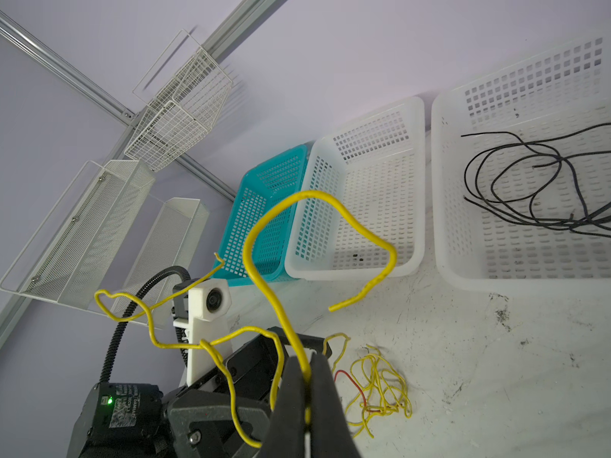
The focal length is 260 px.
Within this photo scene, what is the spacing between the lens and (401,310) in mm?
443

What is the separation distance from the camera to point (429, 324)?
1.334ft

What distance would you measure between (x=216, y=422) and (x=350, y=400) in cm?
30.2

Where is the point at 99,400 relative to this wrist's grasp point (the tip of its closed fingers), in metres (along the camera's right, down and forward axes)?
(-0.177, 0.092, 0.131)

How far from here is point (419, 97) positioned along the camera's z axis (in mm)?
488

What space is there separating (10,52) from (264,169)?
625 millimetres

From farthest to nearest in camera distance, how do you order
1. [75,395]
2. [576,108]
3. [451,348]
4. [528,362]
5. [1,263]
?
[75,395] → [1,263] → [576,108] → [451,348] → [528,362]

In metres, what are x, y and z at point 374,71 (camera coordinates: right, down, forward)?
(0.137, -0.295, 0.507)

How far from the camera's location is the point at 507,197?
407mm

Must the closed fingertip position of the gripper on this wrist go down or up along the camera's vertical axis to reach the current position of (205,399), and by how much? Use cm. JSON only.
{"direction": "down", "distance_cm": 6.6}

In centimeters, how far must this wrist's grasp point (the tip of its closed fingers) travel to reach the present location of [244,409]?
10.1

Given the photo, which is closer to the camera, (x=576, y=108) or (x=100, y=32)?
(x=576, y=108)

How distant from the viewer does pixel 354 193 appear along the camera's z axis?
24.28 inches

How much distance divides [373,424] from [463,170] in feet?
1.378

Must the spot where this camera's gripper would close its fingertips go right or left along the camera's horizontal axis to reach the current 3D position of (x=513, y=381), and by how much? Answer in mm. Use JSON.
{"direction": "right", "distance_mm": 258}

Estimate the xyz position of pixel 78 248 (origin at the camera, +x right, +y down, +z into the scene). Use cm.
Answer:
(-53.5, 4.3, 60.7)

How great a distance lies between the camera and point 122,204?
0.583 metres

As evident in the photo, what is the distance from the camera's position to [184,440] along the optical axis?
0.597ft

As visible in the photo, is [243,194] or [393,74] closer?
[393,74]

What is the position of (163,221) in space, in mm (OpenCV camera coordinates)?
(-419, -23, 760)

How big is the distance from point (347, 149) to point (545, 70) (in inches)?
14.22

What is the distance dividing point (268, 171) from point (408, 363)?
1.897 feet

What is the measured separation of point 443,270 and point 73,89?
936 millimetres

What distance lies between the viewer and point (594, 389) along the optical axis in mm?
284

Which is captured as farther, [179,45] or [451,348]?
[179,45]

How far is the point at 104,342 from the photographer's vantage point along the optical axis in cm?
64.5

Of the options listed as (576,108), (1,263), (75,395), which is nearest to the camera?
(576,108)
